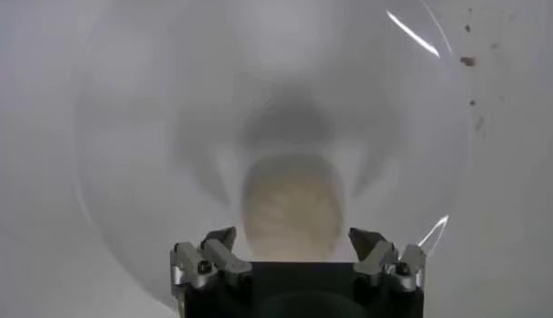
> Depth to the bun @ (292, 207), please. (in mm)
250
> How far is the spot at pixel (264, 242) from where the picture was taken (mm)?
251
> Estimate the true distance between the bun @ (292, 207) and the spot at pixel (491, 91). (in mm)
221
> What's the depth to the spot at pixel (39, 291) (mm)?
246
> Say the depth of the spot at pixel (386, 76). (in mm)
263
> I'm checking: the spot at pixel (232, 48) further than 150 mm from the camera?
Yep.
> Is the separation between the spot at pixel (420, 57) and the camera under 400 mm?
Yep.
